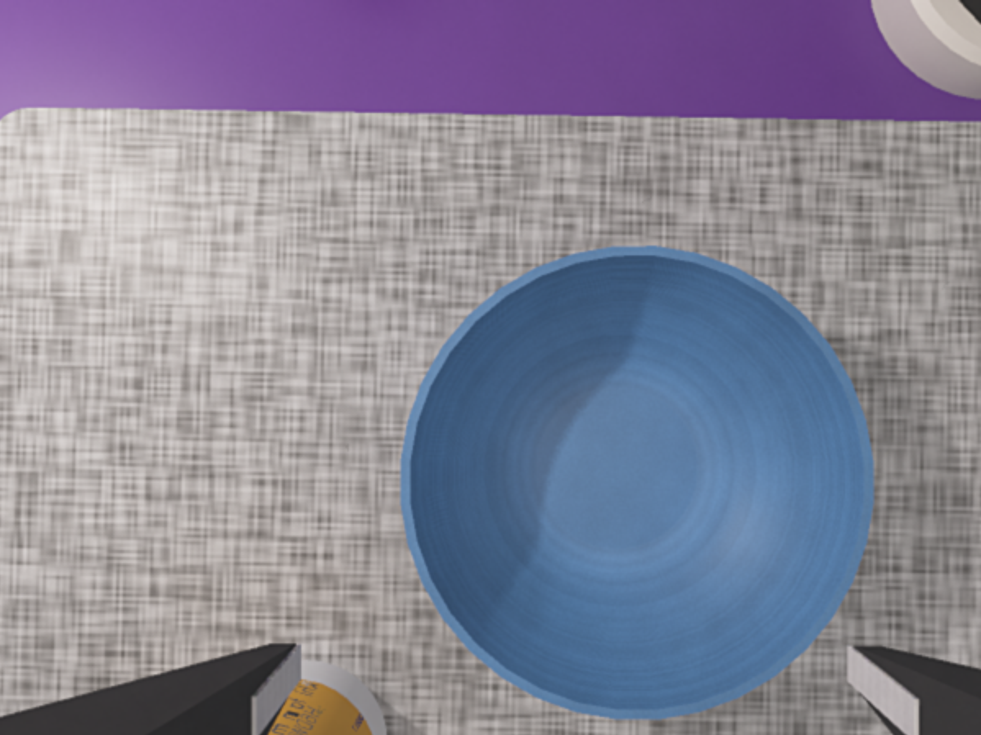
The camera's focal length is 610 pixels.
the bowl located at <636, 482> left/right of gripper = right
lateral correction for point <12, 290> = left
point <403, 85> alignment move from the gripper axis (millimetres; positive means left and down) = +55, -168
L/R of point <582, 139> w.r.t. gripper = right
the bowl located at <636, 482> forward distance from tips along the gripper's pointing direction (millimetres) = 103
